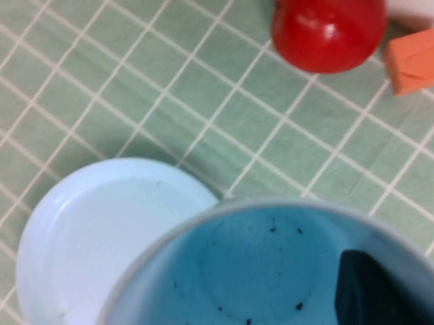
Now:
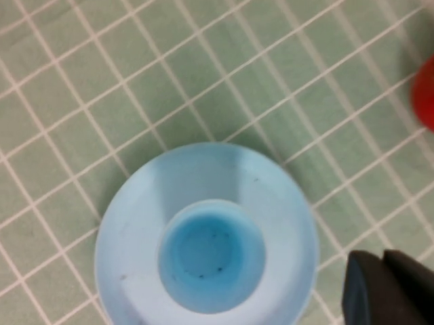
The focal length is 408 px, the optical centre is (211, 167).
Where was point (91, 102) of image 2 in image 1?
out of view
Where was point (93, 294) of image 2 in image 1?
out of view
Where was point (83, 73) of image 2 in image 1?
out of view
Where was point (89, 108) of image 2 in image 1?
out of view
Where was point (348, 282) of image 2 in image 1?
on the gripper
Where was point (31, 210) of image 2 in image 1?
out of view
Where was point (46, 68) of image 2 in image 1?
out of view
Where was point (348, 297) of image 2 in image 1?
on the gripper
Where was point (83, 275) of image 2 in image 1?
out of view
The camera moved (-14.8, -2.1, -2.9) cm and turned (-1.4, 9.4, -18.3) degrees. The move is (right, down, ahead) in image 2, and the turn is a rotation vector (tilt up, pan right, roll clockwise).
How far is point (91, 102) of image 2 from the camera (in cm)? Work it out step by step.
Same point in image 1: out of view, so can't triangulate
Depth ≈ 38.7 cm
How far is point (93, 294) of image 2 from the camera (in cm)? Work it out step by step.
Same point in image 1: out of view, so can't triangulate
Depth ≈ 36.3 cm
